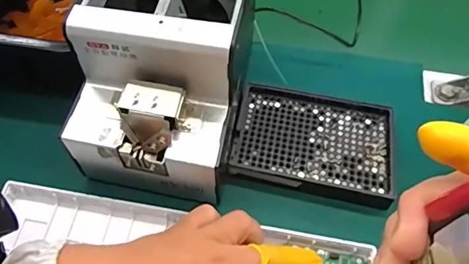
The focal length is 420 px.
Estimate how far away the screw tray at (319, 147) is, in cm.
38.6
